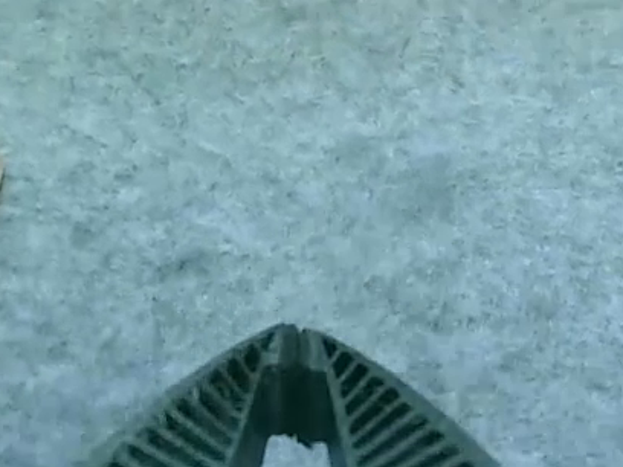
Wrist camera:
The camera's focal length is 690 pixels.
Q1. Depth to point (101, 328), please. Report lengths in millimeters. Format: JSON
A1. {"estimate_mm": 187}

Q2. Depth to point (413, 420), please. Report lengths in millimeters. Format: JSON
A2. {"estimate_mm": 100}

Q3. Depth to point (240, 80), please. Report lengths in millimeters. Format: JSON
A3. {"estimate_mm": 229}

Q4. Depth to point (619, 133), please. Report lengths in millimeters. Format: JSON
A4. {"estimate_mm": 214}

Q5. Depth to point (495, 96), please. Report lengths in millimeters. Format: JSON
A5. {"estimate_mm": 222}

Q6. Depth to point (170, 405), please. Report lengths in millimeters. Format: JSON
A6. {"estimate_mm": 104}

